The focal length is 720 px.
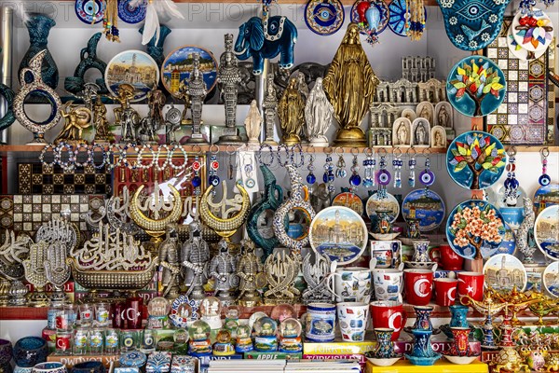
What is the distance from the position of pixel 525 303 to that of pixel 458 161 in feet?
1.99

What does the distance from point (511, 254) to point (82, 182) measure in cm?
184

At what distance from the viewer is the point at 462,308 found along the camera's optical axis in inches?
105

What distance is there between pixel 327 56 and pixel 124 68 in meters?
0.92

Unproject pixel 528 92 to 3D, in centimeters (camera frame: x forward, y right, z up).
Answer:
(291, 101, 38)

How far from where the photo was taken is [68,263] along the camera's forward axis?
282 cm

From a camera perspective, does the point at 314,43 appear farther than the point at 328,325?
Yes

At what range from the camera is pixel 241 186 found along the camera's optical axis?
2.94 metres

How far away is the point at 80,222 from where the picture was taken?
119 inches

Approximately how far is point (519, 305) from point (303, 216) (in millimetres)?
925

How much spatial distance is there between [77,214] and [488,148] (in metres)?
1.71

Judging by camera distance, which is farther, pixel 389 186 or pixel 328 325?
pixel 389 186

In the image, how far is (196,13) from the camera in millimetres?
3041

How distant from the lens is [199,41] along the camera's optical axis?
10.7 ft

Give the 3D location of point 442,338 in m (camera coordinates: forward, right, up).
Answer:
(2.78, 0.63, -0.59)

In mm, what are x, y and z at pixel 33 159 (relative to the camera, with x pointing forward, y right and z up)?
(3176, -1090, 117)

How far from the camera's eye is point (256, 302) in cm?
284

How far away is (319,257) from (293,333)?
34 centimetres

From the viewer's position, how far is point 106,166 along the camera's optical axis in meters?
3.09

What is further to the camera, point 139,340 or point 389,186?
point 389,186

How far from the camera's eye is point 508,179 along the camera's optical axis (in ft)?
9.43
